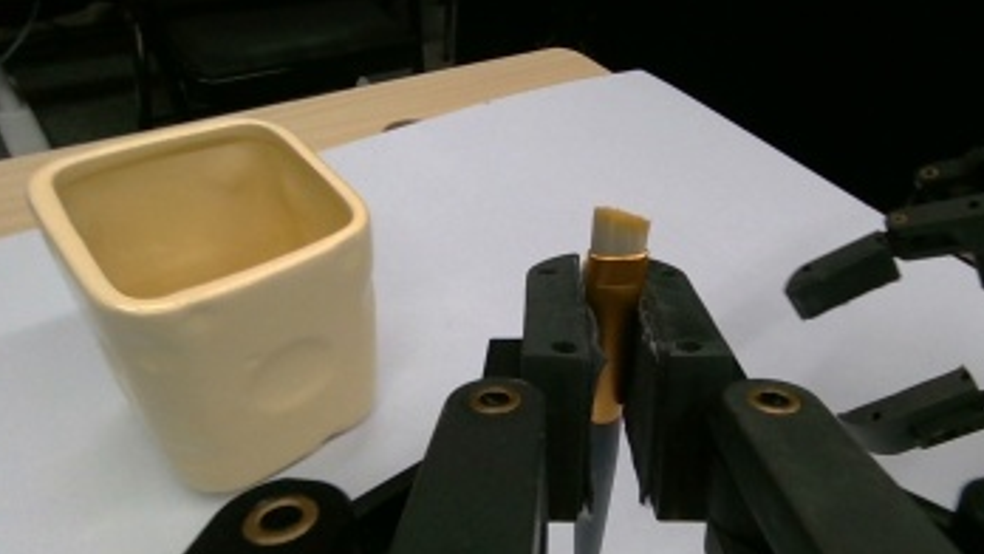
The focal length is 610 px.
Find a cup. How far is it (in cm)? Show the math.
Pixel: (207, 227)
Edge pixels: (159, 134), (319, 446)
Apparent size = sqrt((319 - 159)^2 + (446 - 134)^2) = 351 px
Real size: about 12.9 cm
Distance = focal length * real size / apparent size = 610 * 12.9 / 351 = 22.4 cm
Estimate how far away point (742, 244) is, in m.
0.43
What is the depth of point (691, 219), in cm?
43.5
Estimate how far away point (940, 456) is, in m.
0.33
